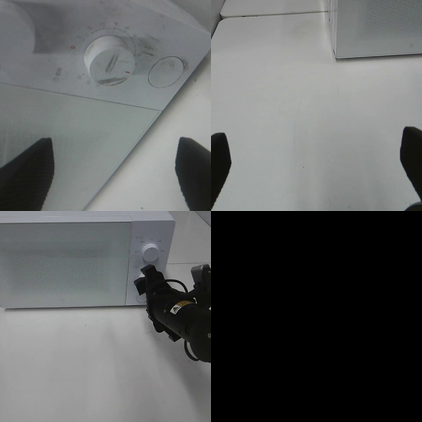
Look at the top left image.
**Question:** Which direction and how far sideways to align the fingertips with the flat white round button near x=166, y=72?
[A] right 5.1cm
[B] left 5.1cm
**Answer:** [A]

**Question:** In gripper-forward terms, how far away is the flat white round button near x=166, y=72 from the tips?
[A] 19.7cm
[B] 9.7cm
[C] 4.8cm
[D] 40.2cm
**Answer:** [B]

